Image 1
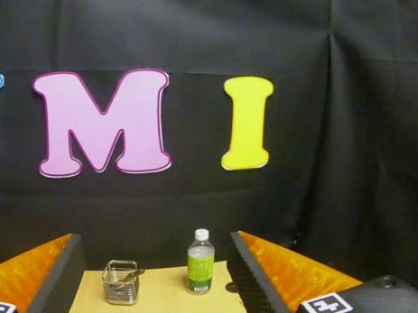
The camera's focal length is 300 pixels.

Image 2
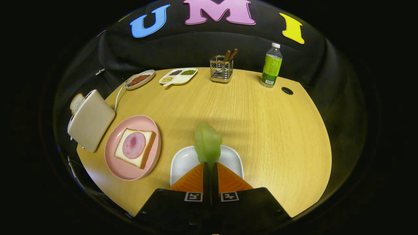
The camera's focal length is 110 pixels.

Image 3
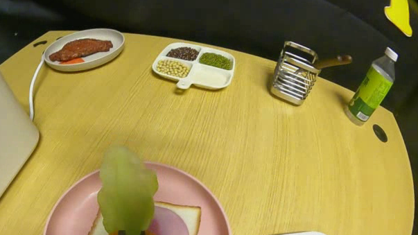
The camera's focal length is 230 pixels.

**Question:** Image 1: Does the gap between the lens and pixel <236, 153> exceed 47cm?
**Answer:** yes

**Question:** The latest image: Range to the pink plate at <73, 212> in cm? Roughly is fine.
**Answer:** Around 19cm.

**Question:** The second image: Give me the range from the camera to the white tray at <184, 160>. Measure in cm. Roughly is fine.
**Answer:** I'd say 20cm.

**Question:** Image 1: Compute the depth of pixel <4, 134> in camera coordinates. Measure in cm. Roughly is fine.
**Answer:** Somewhere near 65cm.

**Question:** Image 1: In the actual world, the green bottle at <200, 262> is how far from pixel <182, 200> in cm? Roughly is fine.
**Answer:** Approximately 26cm.

